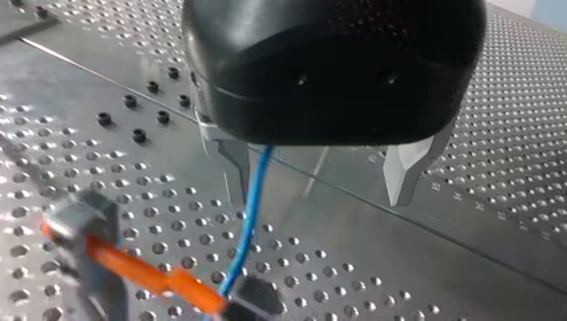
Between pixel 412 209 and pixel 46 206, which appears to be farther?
pixel 412 209

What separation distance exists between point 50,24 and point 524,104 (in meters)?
0.55

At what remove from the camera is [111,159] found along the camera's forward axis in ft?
0.93

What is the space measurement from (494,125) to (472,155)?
0.278ft

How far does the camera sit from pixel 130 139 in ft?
0.99

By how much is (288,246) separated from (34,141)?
7.37 inches

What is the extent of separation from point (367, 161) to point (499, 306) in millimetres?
149

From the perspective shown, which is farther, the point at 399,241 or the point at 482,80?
the point at 482,80

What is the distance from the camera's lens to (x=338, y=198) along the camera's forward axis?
0.32 meters

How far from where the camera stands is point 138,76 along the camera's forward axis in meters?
0.36

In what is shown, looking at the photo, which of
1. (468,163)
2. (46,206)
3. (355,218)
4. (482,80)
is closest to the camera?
(46,206)

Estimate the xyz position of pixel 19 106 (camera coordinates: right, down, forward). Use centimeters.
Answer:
(-19.6, -4.6, 29.8)

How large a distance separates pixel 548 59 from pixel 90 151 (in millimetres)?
717

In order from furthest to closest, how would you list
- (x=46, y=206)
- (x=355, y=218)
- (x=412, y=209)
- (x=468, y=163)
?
1. (x=468, y=163)
2. (x=412, y=209)
3. (x=355, y=218)
4. (x=46, y=206)

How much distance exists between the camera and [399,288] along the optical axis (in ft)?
0.88

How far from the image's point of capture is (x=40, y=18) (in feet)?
1.25

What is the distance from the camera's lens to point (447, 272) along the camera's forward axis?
0.949 ft

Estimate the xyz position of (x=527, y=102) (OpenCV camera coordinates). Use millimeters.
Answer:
(314, -88, 534)

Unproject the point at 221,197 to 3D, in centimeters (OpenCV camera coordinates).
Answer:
(-4.6, 1.9, 28.4)

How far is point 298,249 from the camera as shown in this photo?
0.27 m

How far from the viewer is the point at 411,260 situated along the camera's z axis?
11.34 inches

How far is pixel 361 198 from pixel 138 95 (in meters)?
0.20

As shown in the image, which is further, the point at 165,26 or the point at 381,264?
the point at 165,26
